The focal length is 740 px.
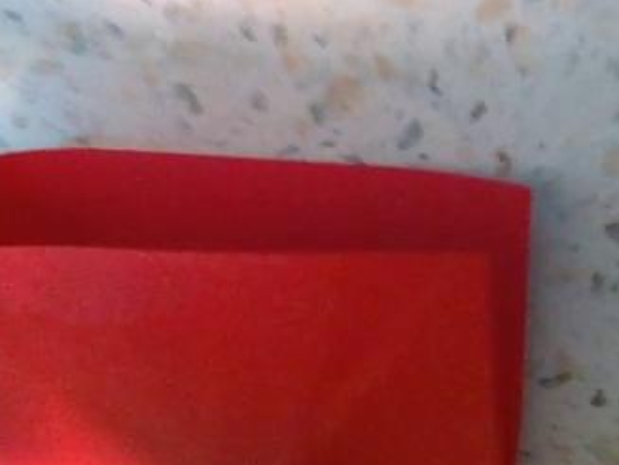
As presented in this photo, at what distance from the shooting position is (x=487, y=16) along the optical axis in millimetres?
75

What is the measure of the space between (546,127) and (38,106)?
7.6 cm

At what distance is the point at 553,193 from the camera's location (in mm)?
75

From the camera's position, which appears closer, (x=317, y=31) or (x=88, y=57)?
(x=317, y=31)

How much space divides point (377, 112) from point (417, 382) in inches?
1.22

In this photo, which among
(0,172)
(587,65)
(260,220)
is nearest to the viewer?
(587,65)

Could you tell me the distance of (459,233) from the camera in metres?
0.080

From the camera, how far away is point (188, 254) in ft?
0.314

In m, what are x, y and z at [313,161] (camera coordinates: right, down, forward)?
(0.000, -0.008, 0.089)

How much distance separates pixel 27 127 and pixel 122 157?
0.023m

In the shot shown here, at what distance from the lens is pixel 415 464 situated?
0.090 metres

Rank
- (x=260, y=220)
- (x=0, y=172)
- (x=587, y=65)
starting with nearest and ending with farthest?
(x=587, y=65) < (x=260, y=220) < (x=0, y=172)

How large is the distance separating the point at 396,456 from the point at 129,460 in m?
0.048

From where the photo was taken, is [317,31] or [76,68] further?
[76,68]

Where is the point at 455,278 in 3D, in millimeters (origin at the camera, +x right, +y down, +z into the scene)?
(15, 5, 81)

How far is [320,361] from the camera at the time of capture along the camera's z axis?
92 mm

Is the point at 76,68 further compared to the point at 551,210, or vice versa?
the point at 76,68

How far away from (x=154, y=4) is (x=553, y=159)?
54 millimetres

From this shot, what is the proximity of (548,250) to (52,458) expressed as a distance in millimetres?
95

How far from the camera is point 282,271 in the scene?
9.0 centimetres

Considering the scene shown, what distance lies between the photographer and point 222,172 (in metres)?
0.095

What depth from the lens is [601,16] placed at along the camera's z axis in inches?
2.74

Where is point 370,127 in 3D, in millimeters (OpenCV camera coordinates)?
(7, -12, 84)
